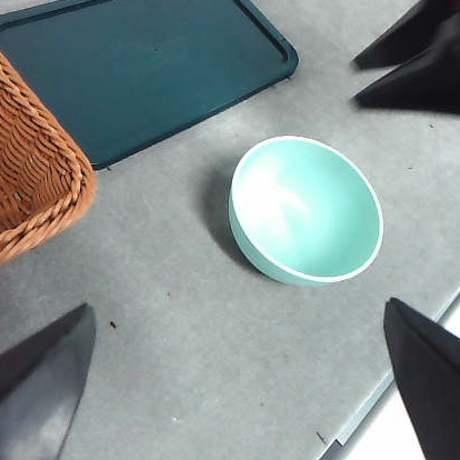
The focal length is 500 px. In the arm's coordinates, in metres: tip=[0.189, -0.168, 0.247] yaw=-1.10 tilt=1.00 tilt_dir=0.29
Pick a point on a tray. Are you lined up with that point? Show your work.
Tray: pixel (138, 55)
Spot straight below the gripper: (142, 459)
Offset right in the picture: about -0.042 m
Offset up in the picture: about 0.323 m
Picture right, in the arm's axes = (cos(yaw), sin(yaw)) = (cos(-1.10), sin(-1.10)) = (0.454, -0.891)
Picture up, in the arm's axes = (-sin(yaw), cos(yaw)) = (0.891, 0.454)
Move = offset right * picture right + offset up * picture up = -0.042 * (0.454, -0.891) + 0.323 * (0.891, 0.454) = (0.269, 0.184) m
New position = tip + move = (0.189, -0.168) + (0.269, 0.184) = (0.458, 0.016) m
Length of the move = sqrt(0.269^2 + 0.184^2) = 0.326 m
Lined up (within 0.02 m)? 0.326 >= 0.02, so no
